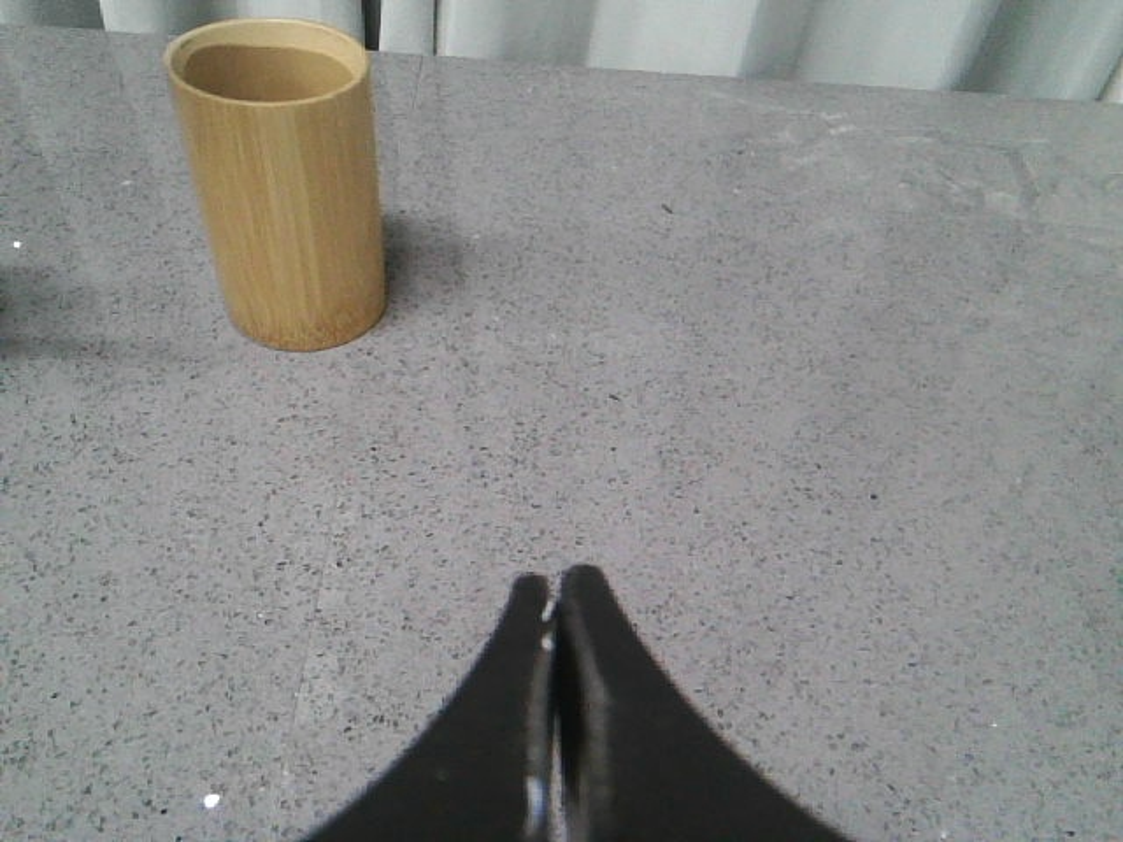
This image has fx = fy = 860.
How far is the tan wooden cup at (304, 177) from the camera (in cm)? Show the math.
Physical size ~ 7.4 cm
Endpoints: (201, 202), (375, 160)
Size in the image = sqrt((375 - 201)**2 + (202 - 160)**2) = 179 px
Depth = focal length * physical size / size in the image = 860 * 7.4 / 179 = 35.6 cm
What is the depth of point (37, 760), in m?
0.28
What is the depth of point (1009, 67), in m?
0.71
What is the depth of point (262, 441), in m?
0.38
